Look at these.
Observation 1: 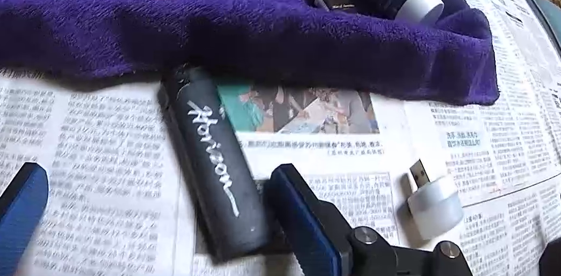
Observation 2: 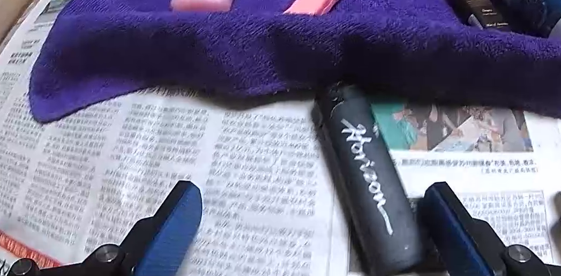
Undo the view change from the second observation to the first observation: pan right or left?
left

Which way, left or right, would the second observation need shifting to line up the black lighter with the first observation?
left

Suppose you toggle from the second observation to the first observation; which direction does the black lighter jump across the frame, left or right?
left

